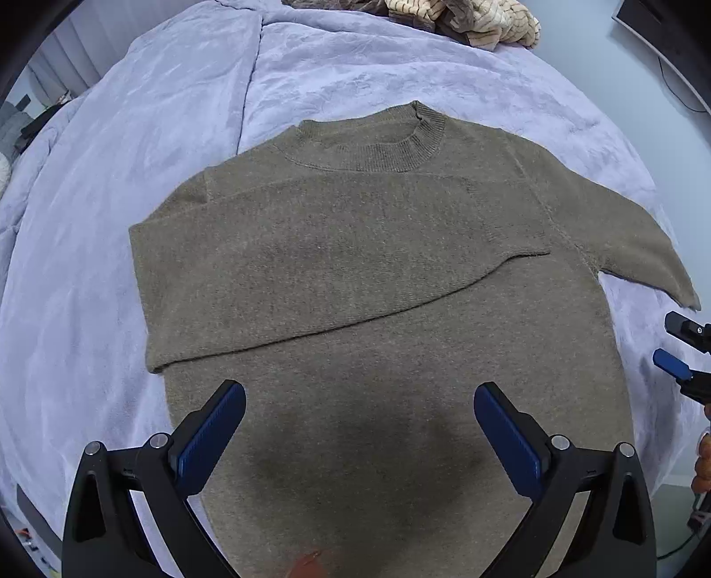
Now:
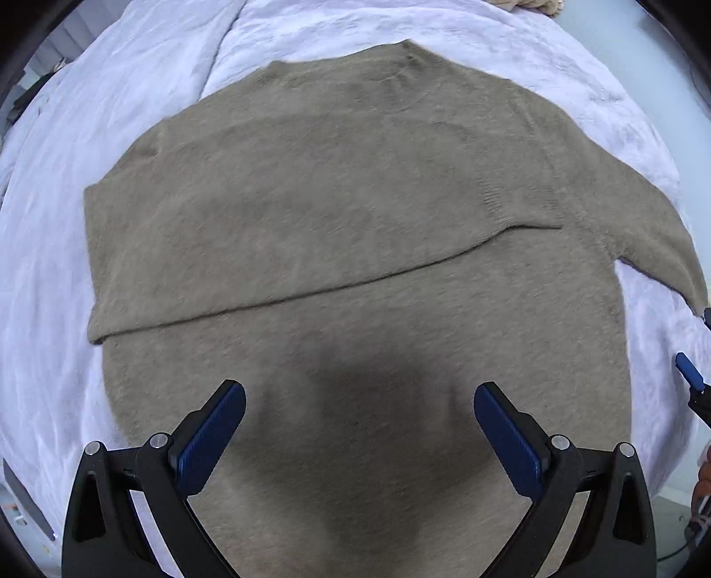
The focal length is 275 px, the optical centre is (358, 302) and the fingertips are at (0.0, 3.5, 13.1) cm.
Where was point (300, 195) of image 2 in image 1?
[349, 244]
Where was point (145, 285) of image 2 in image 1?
[215, 317]
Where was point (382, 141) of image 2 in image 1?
[406, 197]
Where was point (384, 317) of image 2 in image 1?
[422, 336]
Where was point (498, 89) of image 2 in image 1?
[491, 139]
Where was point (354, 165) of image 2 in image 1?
[387, 217]
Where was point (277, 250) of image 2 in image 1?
[335, 287]
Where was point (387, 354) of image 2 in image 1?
[427, 363]
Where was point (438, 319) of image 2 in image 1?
[462, 334]
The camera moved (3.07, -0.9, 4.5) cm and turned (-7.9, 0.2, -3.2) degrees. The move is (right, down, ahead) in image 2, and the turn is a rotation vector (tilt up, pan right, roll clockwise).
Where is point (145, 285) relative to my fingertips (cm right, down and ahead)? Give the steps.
Same point in image 1: (215, 317)
Lens distortion: too large to triangulate
Estimated depth ≈ 14.3 cm
Right of the camera ≈ -14.2 cm
Down from the camera ≈ -1.2 cm
Offset = (right, down, depth) − fingertips = (-14.2, -1.2, 14.3) − (0.0, 3.5, 13.1) = (-14.2, -4.7, 1.2) cm
If I closed now, would that point be between the fingertips? no
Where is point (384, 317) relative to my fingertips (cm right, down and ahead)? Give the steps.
Same point in image 1: (422, 336)
Lens distortion: small
Corrected for the turn = (422, 336) rotated by (7.9, -0.2, 3.2) degrees = (420, 301)
Disparity in x = 420 − 384 = 36 px
Pixels from centre = 420 − 358 = 62 px
Depth = (focal length × move right − pixels from centre × move ahead) ÷ disparity = (275 × 3.07 − 62 × 4.5) ÷ 36 = (844.25 − 279) ÷ 36 = 565.25 ÷ 36 = 15.7 cm
Right of the camera = (x − centre x) × depth ÷ focal length = (384 − 358) × 15.7 ÷ 275 = 1.5 cm
Down from the camera = (y − centre y) × depth ÷ focal length = (317 − 302) × 15.7 ÷ 275 = 0.9 cm
Offset = (right, down, depth) − fingertips = (1.5, 0.9, 15.7) − (0.0, 3.5, 13.1) = (1.5, -2.6, 2.6) cm
If I closed now, would that point be between the fingertips? no
